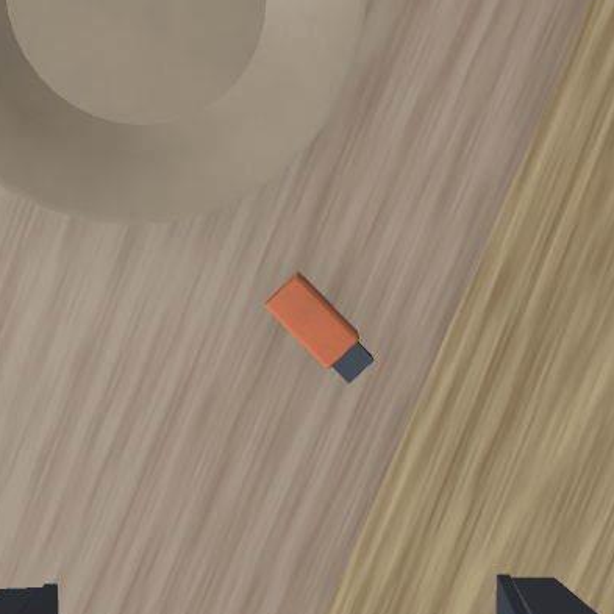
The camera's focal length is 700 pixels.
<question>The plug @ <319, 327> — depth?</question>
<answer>0.265 m</answer>
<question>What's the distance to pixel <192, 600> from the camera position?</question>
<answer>0.302 m</answer>
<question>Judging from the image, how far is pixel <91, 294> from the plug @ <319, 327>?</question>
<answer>0.091 m</answer>
